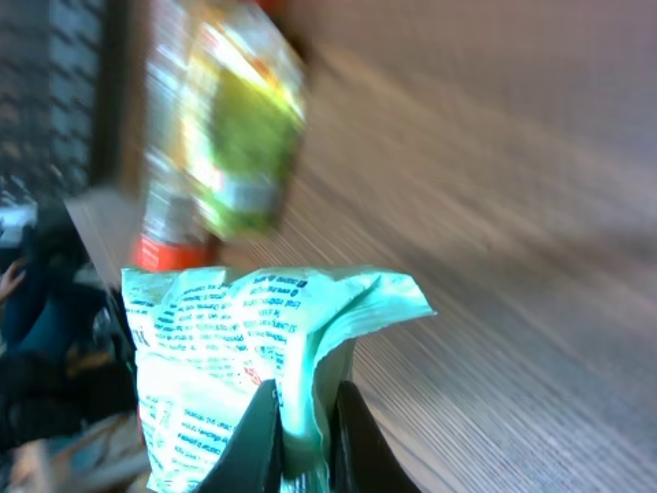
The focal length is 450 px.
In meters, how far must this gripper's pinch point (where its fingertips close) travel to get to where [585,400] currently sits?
0.14

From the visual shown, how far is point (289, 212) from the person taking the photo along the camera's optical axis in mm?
308

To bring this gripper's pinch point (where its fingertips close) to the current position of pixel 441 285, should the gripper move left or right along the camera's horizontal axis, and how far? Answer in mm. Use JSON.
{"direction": "right", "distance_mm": 60}

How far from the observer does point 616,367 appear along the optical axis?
0.17m

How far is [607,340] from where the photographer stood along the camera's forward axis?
0.557ft

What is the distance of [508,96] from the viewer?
0.631 ft

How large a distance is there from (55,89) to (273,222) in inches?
13.63

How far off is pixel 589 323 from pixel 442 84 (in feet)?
0.41

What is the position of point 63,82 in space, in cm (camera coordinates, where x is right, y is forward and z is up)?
(-29.6, 47.8, 18.3)

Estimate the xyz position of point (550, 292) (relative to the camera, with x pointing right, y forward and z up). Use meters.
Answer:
(0.090, 0.184, -0.019)

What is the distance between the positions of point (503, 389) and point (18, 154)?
538 mm

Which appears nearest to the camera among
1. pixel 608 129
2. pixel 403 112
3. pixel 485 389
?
pixel 608 129

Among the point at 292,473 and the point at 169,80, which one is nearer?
the point at 292,473

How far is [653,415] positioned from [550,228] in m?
0.07

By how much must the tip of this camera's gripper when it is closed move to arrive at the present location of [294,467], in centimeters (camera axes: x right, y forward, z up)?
(-0.2, -1.3, -0.6)

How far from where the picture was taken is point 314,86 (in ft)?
0.93

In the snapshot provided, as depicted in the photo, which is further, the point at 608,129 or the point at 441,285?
the point at 441,285

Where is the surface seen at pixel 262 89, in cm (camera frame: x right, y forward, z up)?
(-4.2, 27.6, 9.8)

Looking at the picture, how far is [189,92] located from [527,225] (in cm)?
22.6

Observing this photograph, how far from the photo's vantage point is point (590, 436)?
6.90 inches

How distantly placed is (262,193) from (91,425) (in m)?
0.33

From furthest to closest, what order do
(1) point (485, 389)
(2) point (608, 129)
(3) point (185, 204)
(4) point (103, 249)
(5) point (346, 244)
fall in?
(4) point (103, 249)
(3) point (185, 204)
(5) point (346, 244)
(1) point (485, 389)
(2) point (608, 129)

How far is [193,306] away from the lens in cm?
12.0

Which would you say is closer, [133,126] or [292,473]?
[292,473]

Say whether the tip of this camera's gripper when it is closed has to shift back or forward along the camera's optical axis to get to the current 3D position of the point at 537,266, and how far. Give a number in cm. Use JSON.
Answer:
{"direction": "forward", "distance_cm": 9.2}

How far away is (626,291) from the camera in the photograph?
0.16 m

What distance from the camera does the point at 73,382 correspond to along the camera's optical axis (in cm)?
43.2
